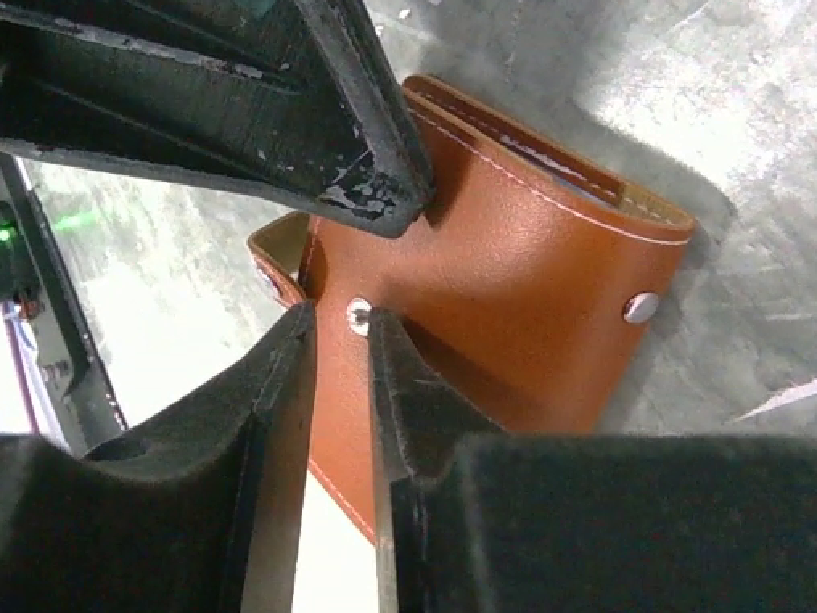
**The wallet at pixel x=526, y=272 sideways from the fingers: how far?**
Something like 1.4 inches to the right.

